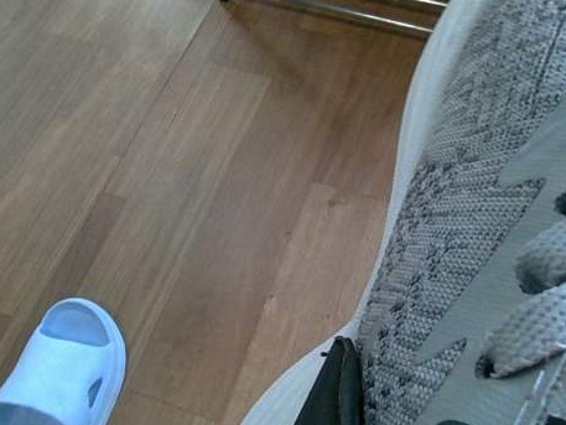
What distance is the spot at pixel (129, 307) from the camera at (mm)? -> It's about 548 mm away.
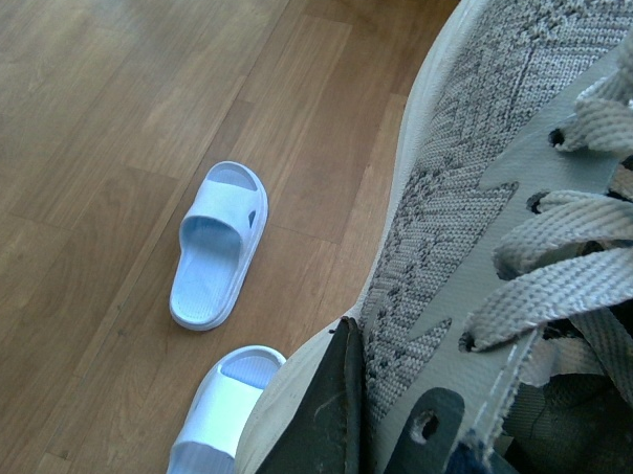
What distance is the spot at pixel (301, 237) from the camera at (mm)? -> It's about 581 mm away.
